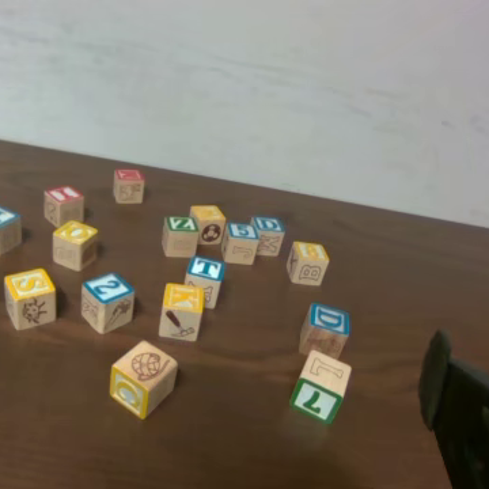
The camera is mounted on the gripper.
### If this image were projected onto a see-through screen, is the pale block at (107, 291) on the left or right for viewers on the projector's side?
left

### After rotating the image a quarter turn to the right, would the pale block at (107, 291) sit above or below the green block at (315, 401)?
above

